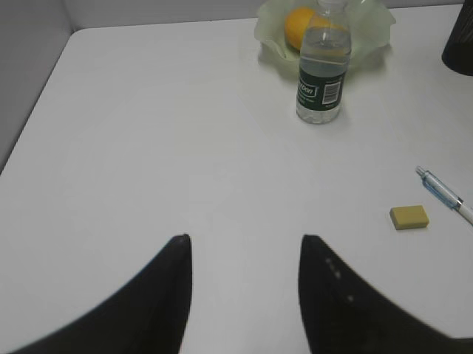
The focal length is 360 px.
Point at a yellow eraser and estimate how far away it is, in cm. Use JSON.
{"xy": [406, 217], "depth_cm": 37.9}
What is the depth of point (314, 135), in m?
0.476
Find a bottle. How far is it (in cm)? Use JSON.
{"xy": [326, 49], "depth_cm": 41.4}
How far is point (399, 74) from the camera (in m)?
0.547
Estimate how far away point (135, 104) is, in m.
0.537
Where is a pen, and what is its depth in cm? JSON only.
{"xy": [431, 182], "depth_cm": 40.9}
